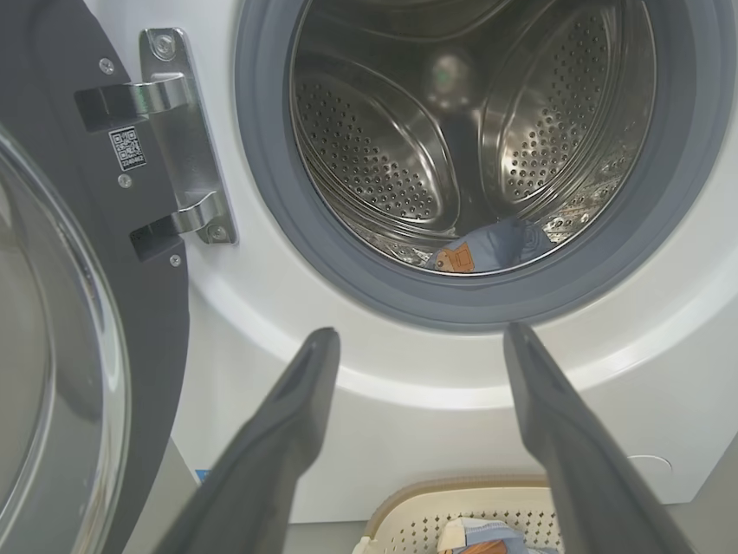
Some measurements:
So which is further, the hinge located at (x=177, y=131) or the point at (x=537, y=94)?
the point at (x=537, y=94)
The point at (x=470, y=109) to the hinge located at (x=177, y=131), how far? I need it in centimeters.
43.8cm
For this image, is the camera closer to the point at (x=458, y=30) or not, when compared with the point at (x=186, y=101)? True or false?
false
